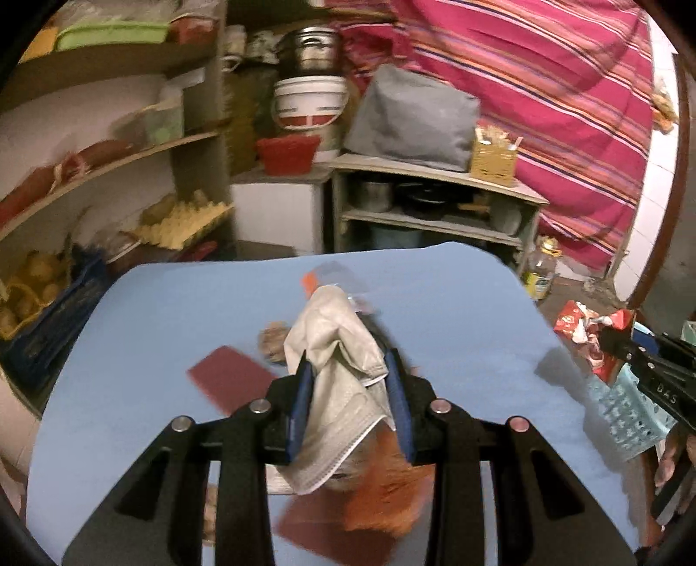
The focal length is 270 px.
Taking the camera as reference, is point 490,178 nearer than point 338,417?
No

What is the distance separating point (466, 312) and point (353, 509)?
270mm

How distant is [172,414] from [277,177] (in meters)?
0.79

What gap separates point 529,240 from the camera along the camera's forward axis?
804mm

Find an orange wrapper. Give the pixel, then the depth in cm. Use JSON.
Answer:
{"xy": [383, 500], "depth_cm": 14.8}

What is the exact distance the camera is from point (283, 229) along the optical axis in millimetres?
889

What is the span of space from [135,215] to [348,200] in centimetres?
77.6

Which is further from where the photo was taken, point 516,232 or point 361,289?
point 516,232

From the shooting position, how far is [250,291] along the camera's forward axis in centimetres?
35.3

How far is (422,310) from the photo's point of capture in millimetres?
332

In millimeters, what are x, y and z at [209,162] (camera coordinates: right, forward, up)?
(-468, 746, 418)

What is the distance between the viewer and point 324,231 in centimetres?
96.9

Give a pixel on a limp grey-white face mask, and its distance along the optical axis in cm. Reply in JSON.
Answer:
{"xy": [337, 348], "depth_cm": 11.9}

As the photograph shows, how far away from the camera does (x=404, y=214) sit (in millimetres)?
963

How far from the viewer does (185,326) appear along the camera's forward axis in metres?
0.30

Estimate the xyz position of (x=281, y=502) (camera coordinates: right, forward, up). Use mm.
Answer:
(-52, 152, -167)

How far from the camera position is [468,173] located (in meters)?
0.81

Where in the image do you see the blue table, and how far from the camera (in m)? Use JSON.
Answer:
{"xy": [152, 314], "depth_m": 0.309}

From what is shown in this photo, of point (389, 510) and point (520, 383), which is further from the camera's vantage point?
point (520, 383)

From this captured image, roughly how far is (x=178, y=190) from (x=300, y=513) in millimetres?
1062
